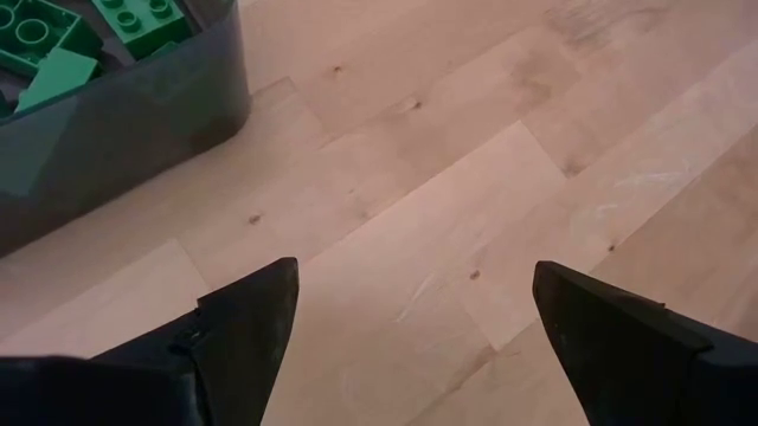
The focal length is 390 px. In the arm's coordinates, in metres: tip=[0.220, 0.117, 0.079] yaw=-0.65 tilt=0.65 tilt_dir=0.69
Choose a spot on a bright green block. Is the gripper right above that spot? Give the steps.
Bright green block: pixel (40, 27)
Going straight down, the gripper lands at: (372, 303)
Offset right in the picture ≈ -0.161 m
Offset up in the picture ≈ 0.124 m
Picture right, in the arm's axes = (cos(yaw), sin(yaw)) = (cos(-0.65), sin(-0.65)) = (0.796, -0.605)
Picture up, in the arm's axes = (-sin(yaw), cos(yaw)) = (0.605, 0.796)
Move = offset right × picture right + offset up × picture up = -0.161 × (0.796, -0.605) + 0.124 × (0.605, 0.796) = (-0.053, 0.196) m
Target = tip + move = (0.220, 0.117) + (-0.053, 0.196) = (0.167, 0.313) m
Distance to move = √((-0.053)² + 0.196²) = 0.203 m
Lined up (within 0.02 m)? 0.203 ≥ 0.02, so no
